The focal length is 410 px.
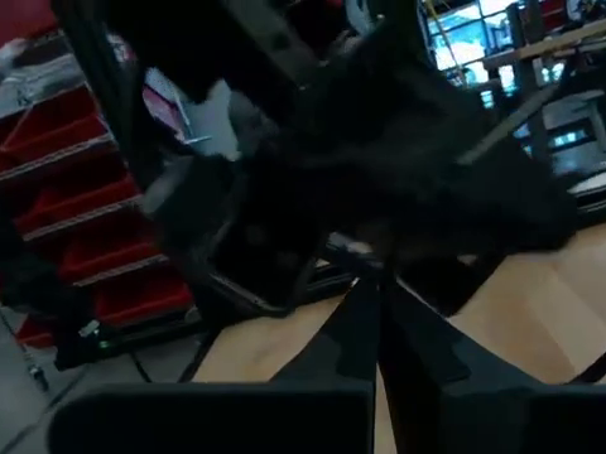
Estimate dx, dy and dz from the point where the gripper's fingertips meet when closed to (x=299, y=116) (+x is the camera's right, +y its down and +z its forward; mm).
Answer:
(-21, -55, 26)

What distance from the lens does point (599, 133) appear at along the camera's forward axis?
1938 mm

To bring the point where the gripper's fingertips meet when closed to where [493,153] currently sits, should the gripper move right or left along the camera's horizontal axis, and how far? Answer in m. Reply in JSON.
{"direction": "right", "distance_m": 0.028}

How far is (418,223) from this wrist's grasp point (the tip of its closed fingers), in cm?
2.8

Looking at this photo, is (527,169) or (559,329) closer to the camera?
(527,169)

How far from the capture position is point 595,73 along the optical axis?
6.165 feet

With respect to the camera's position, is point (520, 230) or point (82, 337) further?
point (82, 337)

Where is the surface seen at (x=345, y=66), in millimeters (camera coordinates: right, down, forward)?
(13, -50, 126)

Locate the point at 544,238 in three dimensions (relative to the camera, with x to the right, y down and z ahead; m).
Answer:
(0.058, 0.003, 0.092)

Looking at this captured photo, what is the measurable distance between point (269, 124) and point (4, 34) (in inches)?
91.65

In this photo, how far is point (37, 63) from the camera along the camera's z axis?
2174 millimetres

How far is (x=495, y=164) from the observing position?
0.099 meters

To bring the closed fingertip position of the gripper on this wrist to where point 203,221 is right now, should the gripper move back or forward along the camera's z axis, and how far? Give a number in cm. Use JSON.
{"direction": "forward", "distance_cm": 5.6}

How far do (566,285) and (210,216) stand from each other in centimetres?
37.5

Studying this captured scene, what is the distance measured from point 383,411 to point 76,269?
228.1 centimetres

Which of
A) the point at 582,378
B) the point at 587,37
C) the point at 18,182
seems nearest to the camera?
the point at 582,378

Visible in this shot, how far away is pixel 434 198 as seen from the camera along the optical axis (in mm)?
109

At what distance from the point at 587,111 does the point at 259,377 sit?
2298 millimetres

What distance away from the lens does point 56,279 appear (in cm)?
61.7

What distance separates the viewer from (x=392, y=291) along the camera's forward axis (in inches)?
3.72

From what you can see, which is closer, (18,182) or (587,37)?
(587,37)

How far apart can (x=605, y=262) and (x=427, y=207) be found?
39.7 centimetres

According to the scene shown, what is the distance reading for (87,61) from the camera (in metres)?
0.503

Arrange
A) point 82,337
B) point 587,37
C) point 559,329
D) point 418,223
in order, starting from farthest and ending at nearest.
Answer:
1. point 587,37
2. point 82,337
3. point 559,329
4. point 418,223

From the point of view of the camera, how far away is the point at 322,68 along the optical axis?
0.435 ft

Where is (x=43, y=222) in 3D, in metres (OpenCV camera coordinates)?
(-1.303, -0.022, 2.178)

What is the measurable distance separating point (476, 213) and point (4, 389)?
9.819 feet
